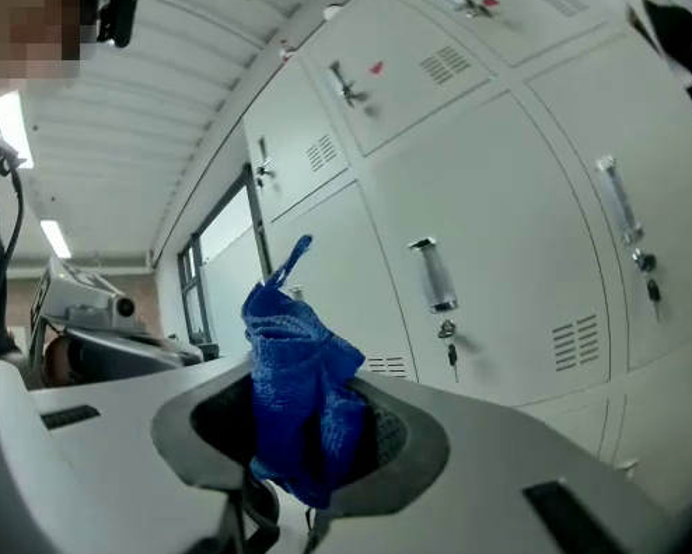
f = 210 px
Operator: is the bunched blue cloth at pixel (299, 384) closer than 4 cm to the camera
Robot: no
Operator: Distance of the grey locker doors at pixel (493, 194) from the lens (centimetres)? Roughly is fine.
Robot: 26 cm
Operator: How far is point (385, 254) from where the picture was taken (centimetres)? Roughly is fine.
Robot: 35 cm
